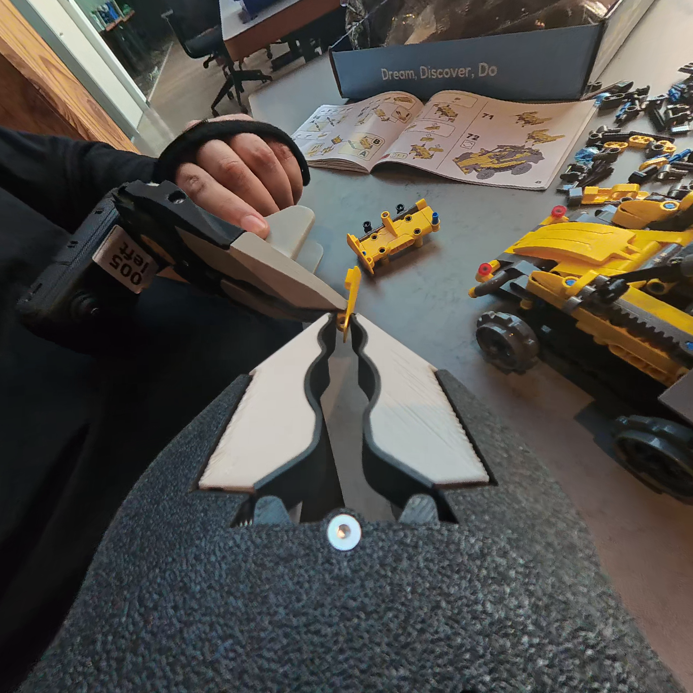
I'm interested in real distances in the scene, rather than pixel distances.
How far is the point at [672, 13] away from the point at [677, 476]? around 485 mm
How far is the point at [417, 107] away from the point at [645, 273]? around 357 mm
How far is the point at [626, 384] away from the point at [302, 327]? around 219 mm
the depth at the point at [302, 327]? around 267 mm
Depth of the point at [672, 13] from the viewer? around 303 mm
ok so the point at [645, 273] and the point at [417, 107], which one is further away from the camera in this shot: the point at [417, 107]
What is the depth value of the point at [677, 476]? around 121 mm
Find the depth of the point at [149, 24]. around 4701 mm
